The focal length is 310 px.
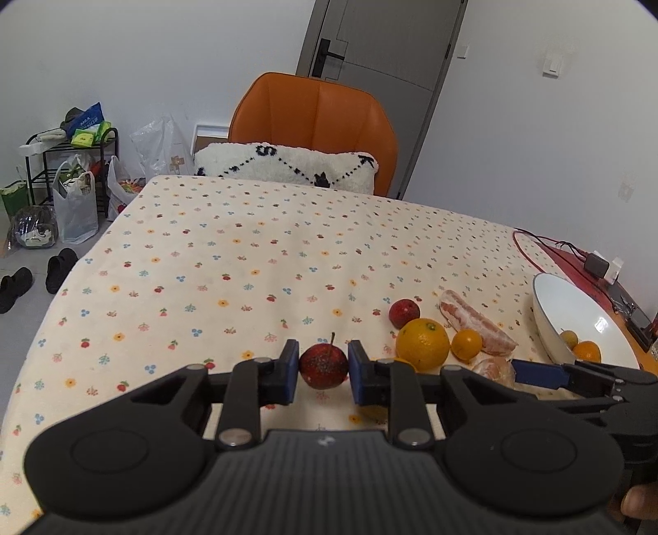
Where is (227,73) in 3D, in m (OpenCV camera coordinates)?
(-0.543, -1.109, 1.357)

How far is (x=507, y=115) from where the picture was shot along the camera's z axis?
3.651 ft

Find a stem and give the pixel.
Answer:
[332,337]

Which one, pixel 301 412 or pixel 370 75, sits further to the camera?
pixel 370 75

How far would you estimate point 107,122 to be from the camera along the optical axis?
4.271 feet

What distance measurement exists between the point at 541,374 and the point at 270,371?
211 millimetres

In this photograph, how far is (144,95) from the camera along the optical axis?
129.3 cm

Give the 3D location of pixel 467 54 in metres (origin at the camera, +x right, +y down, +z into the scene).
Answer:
(0.838, -1.303, 1.316)

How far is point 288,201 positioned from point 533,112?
1.271 meters

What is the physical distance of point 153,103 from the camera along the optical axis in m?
1.340

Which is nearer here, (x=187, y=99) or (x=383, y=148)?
(x=383, y=148)

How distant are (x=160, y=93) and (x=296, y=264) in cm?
170.8

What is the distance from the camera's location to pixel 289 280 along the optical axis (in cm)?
26.0

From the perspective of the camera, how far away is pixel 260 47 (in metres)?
1.299

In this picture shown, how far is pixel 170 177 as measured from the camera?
37.2cm

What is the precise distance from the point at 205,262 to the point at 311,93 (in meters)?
0.734

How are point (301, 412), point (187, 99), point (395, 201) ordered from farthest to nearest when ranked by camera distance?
point (187, 99)
point (395, 201)
point (301, 412)

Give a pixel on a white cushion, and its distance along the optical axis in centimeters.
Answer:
(288, 166), 69.4 centimeters

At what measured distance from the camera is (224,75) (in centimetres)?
135.8

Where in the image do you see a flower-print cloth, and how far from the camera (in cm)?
(246, 254), 27.4 cm
